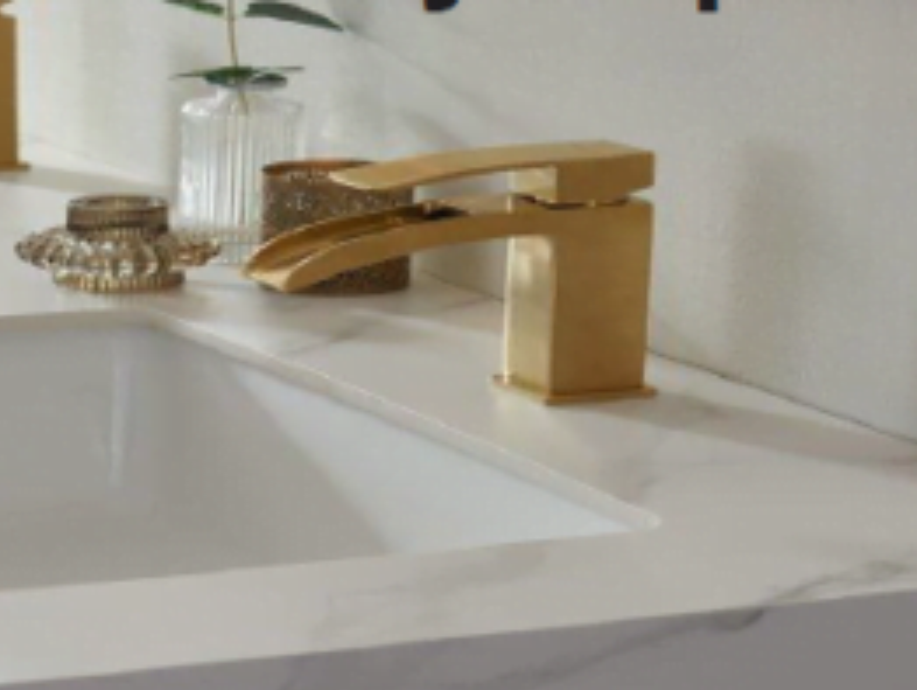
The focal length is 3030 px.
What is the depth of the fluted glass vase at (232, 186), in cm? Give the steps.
Edges: (234, 88), (234, 265)
Real span ~ 9.7 cm
Span in pixels = 265 - 88 = 177 px
Depth = focal length * real span / span in pixels = 3030 * 9.7 / 177 = 166.1 cm
